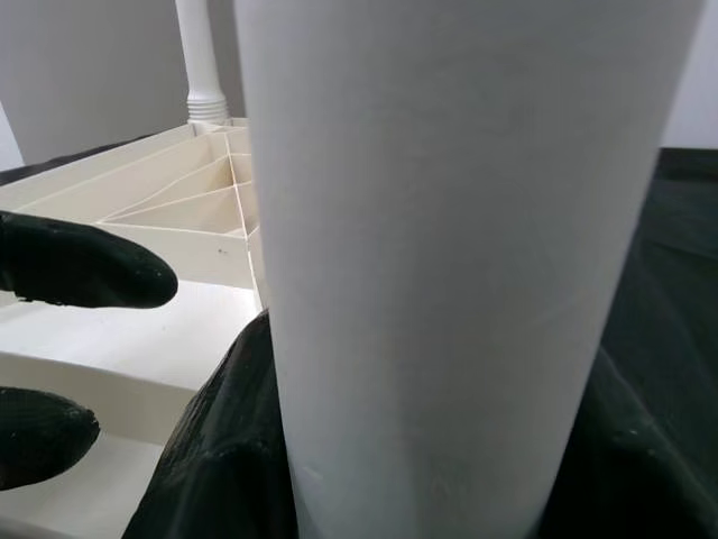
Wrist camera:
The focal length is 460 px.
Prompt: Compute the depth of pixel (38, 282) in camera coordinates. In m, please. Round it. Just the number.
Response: 0.14

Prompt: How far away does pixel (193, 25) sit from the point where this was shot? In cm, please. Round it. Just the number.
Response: 48

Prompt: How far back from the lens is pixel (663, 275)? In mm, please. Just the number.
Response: 316

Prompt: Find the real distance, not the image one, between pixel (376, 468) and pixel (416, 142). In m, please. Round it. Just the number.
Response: 0.04

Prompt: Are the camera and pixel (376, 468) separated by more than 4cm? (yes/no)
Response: yes

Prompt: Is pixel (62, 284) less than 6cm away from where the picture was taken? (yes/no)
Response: no

